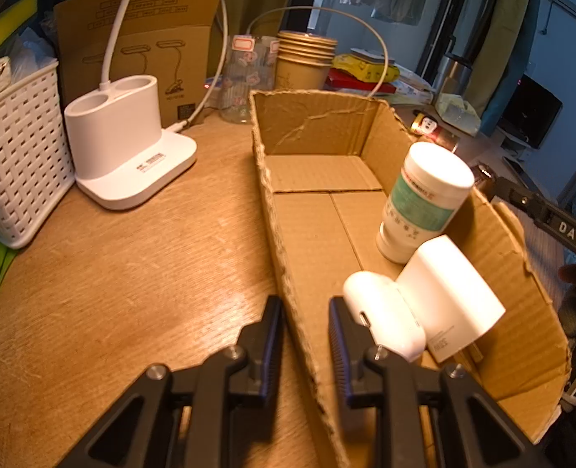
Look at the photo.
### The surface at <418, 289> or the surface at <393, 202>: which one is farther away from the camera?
The surface at <393, 202>

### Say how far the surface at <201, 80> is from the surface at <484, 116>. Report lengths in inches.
About 47.0 inches

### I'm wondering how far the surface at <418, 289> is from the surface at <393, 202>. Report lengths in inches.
About 2.1 inches

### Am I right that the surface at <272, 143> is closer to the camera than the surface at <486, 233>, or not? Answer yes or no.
No

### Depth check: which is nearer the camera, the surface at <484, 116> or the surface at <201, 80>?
The surface at <201, 80>

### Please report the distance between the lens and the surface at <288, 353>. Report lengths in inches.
About 4.7 inches

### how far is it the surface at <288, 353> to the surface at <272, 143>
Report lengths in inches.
About 6.9 inches

